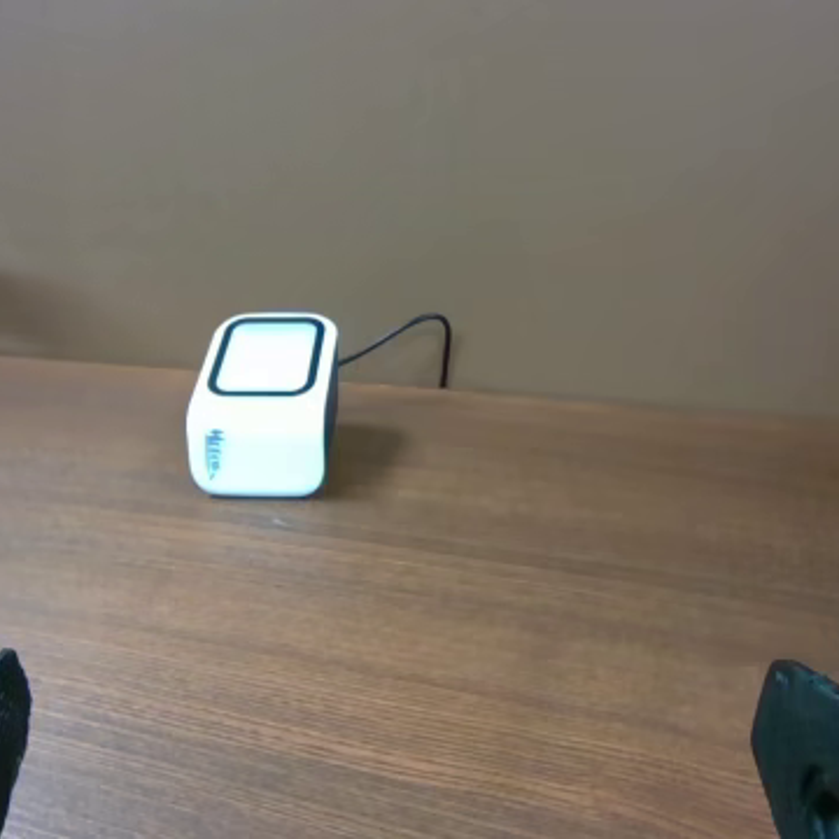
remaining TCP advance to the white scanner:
361 millimetres.
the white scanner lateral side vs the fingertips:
Left.
